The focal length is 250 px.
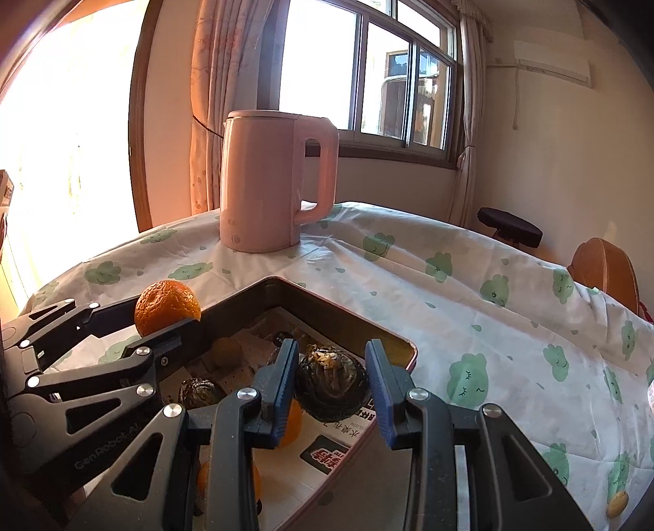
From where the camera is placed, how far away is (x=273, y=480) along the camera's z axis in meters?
0.114

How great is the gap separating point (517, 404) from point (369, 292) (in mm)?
209

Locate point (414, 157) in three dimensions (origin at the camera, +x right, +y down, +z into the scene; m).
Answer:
(0.601, -0.878, 1.550)

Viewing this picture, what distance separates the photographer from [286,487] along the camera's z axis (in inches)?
4.39

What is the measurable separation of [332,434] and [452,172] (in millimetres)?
2301

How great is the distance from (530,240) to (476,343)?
6.066 feet

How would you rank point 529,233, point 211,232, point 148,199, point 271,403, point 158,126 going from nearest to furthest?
point 271,403, point 211,232, point 158,126, point 148,199, point 529,233

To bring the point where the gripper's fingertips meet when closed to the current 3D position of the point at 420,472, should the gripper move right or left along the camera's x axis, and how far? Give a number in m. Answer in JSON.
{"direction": "right", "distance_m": 0.021}

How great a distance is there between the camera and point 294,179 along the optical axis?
13.65 inches

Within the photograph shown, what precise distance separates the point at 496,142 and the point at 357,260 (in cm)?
238.5

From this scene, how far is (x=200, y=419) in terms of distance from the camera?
0.066 metres

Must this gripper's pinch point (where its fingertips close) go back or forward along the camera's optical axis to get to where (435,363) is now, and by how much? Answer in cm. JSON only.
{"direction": "forward", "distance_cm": 7.6}

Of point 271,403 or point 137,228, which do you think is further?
point 137,228

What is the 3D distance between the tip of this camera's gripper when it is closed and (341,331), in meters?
0.079

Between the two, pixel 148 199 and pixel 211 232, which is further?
pixel 148 199

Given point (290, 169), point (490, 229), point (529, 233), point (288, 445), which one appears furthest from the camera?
point (490, 229)

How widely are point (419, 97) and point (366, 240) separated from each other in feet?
5.897

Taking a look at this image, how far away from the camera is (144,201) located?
2.496ft

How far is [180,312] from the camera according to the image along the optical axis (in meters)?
0.126

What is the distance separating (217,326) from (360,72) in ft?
5.002

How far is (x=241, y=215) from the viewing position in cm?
34.7

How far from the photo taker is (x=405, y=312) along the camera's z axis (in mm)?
264

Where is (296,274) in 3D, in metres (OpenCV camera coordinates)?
(-0.042, -0.009, 0.320)

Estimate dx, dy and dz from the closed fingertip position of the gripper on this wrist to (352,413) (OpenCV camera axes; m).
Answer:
(0.009, 0.024, -0.026)

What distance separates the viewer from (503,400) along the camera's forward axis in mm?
163

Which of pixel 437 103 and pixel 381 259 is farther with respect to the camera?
pixel 437 103

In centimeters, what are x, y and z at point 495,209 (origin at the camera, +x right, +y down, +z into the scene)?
(157.2, -68.5, 193.1)
